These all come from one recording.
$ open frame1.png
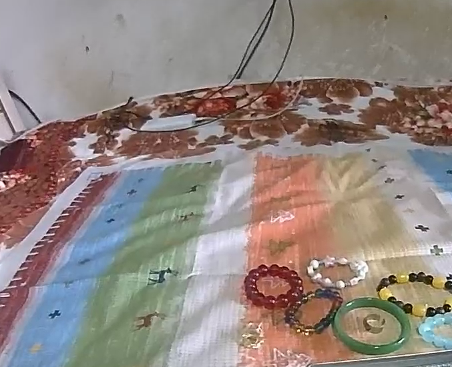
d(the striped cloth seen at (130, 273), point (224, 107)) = 72 cm
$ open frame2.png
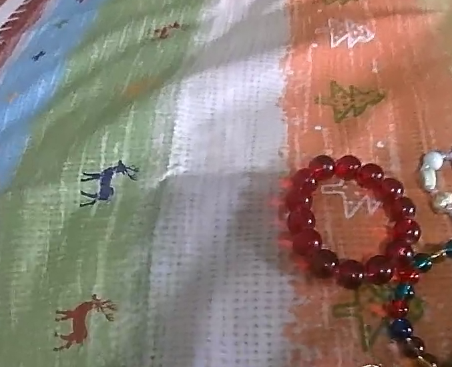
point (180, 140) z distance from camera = 24 cm
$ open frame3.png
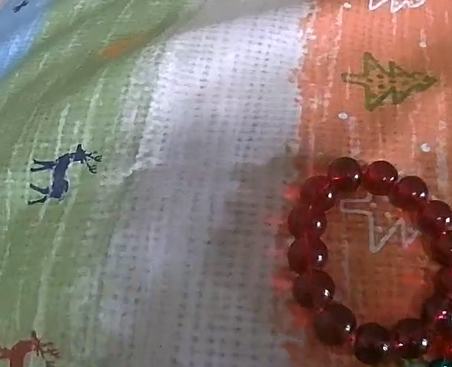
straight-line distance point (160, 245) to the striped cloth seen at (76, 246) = 4 cm
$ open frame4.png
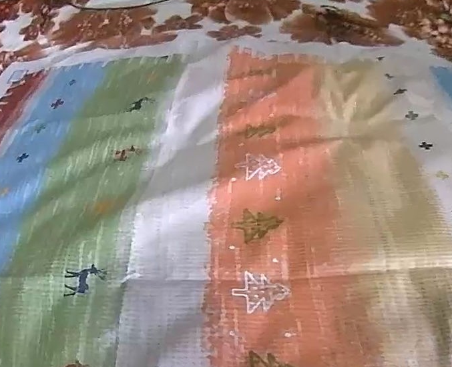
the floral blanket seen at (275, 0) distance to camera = 75 cm
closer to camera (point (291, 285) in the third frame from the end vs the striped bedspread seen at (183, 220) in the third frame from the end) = point (291, 285) in the third frame from the end
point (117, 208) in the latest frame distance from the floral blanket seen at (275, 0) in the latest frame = 56 cm
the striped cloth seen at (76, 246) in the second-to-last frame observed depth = 16 cm
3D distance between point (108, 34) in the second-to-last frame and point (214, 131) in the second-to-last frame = 11 cm
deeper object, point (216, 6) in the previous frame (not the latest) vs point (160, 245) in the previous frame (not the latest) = point (216, 6) in the previous frame (not the latest)
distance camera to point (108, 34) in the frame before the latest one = 23 cm
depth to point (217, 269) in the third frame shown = 14 cm
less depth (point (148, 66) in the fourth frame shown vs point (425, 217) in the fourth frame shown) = point (425, 217) in the fourth frame shown
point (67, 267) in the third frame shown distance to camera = 15 cm
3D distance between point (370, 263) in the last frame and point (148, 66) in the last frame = 43 cm
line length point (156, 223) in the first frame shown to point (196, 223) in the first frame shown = 7 cm
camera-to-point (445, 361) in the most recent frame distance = 24 cm
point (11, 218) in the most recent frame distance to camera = 38 cm
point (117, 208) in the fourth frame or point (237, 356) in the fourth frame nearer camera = point (237, 356) in the fourth frame
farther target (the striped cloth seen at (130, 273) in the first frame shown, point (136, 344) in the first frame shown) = the striped cloth seen at (130, 273) in the first frame shown
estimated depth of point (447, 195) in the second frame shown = 19 cm
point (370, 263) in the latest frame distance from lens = 31 cm
